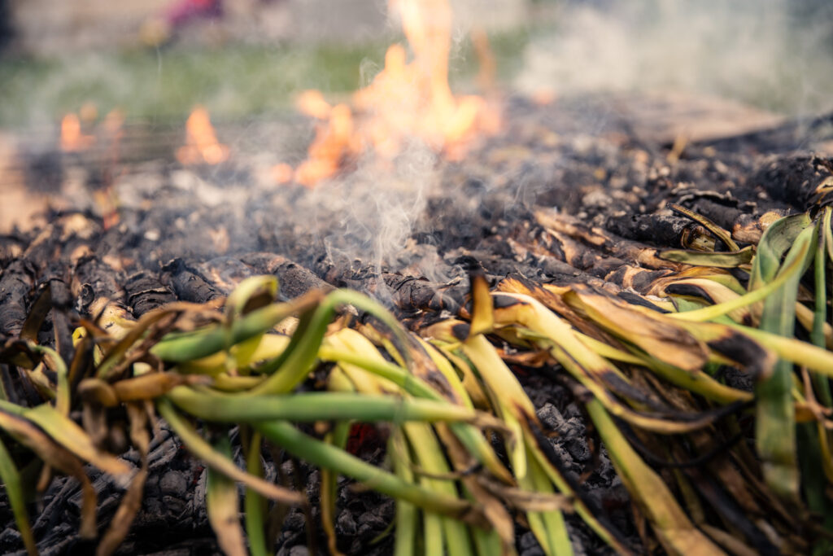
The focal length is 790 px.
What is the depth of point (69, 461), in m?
0.540
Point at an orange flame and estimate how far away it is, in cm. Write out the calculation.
Pixel: (201, 141)
Endpoints: (195, 108), (206, 164)
Size in pixels = √((206 − 195)² + (164 − 108)²) = 57 px
True size ≈ 10.0 cm
Depth = focal length × true size ÷ size in pixels = 790 × 10.0 ÷ 57 = 138.6 cm
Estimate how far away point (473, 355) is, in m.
0.576
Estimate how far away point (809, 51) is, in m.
1.889
